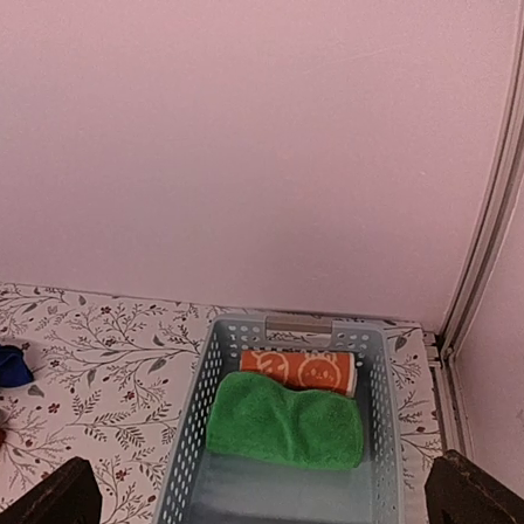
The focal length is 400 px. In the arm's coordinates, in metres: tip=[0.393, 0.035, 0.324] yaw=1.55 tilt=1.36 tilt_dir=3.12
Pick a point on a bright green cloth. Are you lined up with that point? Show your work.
Bright green cloth: pixel (309, 429)
Spot straight below the gripper: below the picture
Offset right in the picture ≈ 0.044 m
Offset up in the picture ≈ 0.165 m
Picture right, in the arm's axes = (cos(yaw), sin(yaw)) = (cos(1.55), sin(1.55)) = (0.021, 1.000)
Picture up, in the arm's axes = (-sin(yaw), cos(yaw)) = (-1.000, 0.021)
Move = offset right * picture right + offset up * picture up = 0.044 * (0.021, 1.000) + 0.165 * (-1.000, 0.021) = (-0.164, 0.047) m
Goal = tip + move = (0.393, 0.035) + (-0.164, 0.047) = (0.229, 0.082) m
Distance to move = sqrt((-0.164)^2 + 0.047^2) = 0.171 m
Lined up (within 0.02 m)? 0.171 >= 0.02, so no
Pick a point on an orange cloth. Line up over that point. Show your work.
Orange cloth: pixel (309, 369)
Spot straight below the gripper: below the picture
Offset right in the picture ≈ 0.051 m
Offset up in the picture ≈ 0.246 m
Picture right, in the arm's axes = (cos(yaw), sin(yaw)) = (cos(1.55), sin(1.55)) = (0.021, 1.000)
Picture up, in the arm's axes = (-sin(yaw), cos(yaw)) = (-1.000, 0.021)
Move = offset right * picture right + offset up * picture up = 0.051 * (0.021, 1.000) + 0.246 * (-1.000, 0.021) = (-0.245, 0.056) m
Goal = tip + move = (0.393, 0.035) + (-0.245, 0.056) = (0.148, 0.091) m
Distance to move = sqrt((-0.245)^2 + 0.056^2) = 0.251 m
Lined up already (within 0.02 m)? 0.251 >= 0.02, so no
